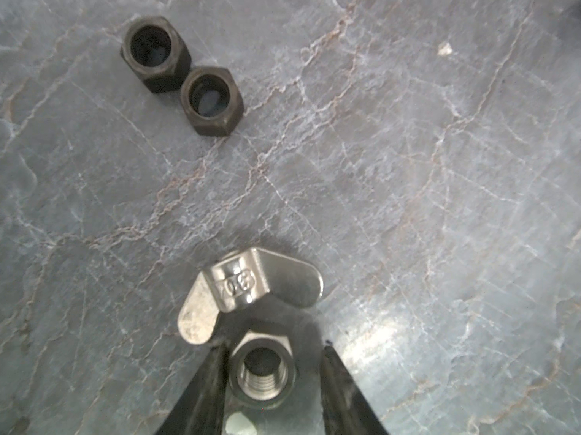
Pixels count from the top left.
<question>Depth order question: does point <475, 196> come after the silver wing nut at <246, 290> going away from the camera? Reply YES or NO.</question>
<answer>YES</answer>
<question>Tell me the distance from the camera to the silver hex nut at <262, 372>.</question>
<answer>I'd estimate 3.9 inches.</answer>
<question>So how far away from us is point <351, 401> in this picture?</question>
<answer>2.7 inches, roughly.</answer>
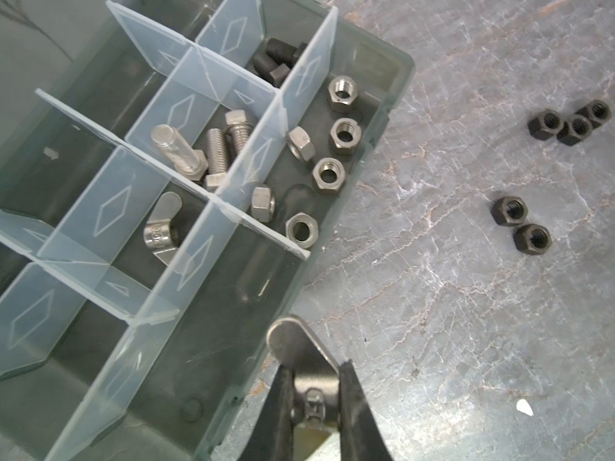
<question>Depth order question: does point <94, 339> come after the wing nut at <292, 347> going away from the camera? Reply YES or NO.</question>
<answer>YES</answer>
<question>Tell me the distance from the camera to point <112, 267>.</question>
<answer>I'd estimate 7.4 inches.</answer>
<question>So how far away from us is point <192, 278> in this picture?</question>
<answer>6.7 inches, roughly.</answer>
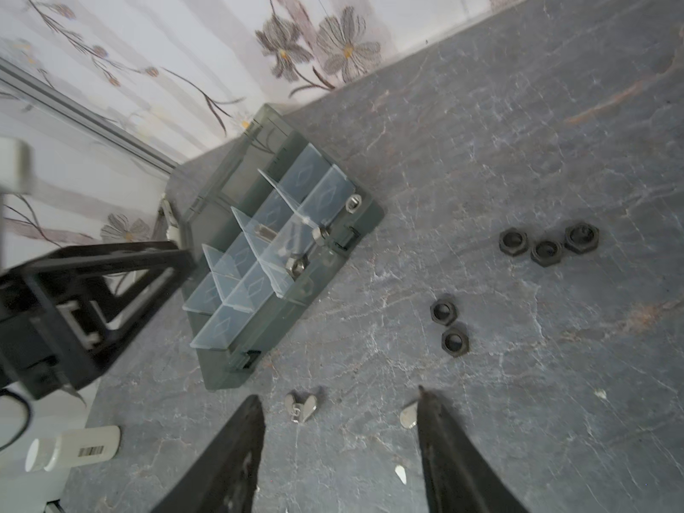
<question>Depth order question: does the white bottle at <73, 446> come after the silver wing nut at <302, 407> going away from the camera? Reply YES or NO.</question>
<answer>YES</answer>
<question>Tell me the distance from the camera to point <153, 257>.</question>
<answer>I'd estimate 7.4 inches.</answer>
<question>So how far away from us is point <306, 461> in this picture?</question>
<answer>12.2 inches, roughly.</answer>
